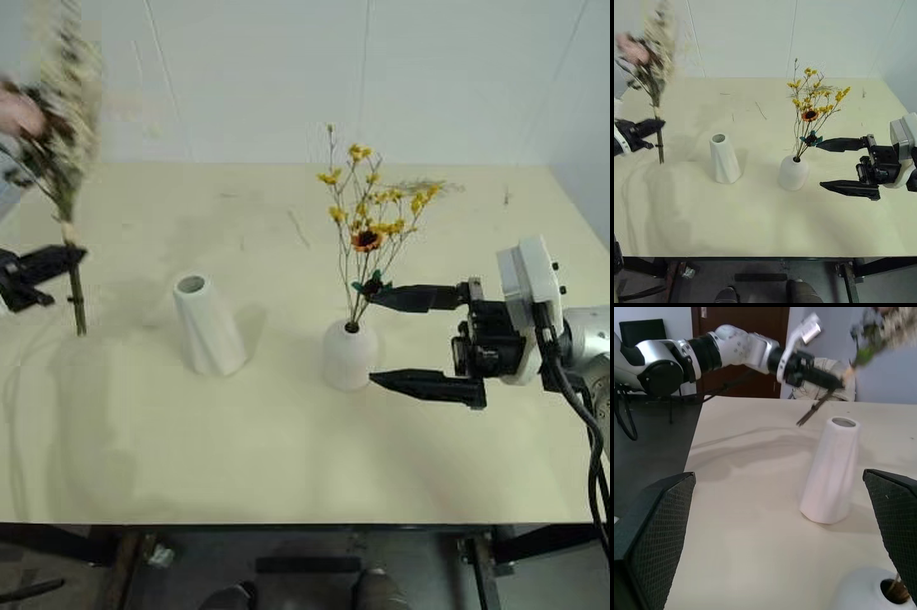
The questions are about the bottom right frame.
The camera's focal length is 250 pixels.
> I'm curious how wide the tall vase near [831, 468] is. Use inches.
2.3in
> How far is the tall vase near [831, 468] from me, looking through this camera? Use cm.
31.7cm
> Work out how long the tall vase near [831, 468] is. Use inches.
6.0in
